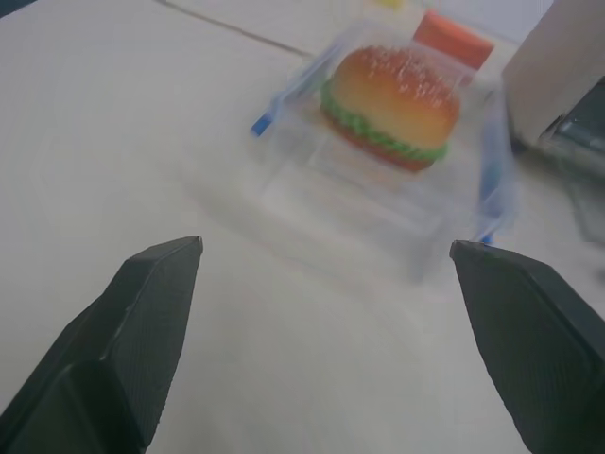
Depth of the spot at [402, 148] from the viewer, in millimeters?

about 231 millimeters

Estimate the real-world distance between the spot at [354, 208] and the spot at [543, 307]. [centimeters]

about 15.9 centimeters

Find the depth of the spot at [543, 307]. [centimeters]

about 6.6 centimeters

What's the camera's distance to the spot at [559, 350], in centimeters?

about 6.2 centimeters

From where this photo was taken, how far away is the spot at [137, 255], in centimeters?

about 7.7 centimeters

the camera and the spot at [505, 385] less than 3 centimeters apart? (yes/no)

no

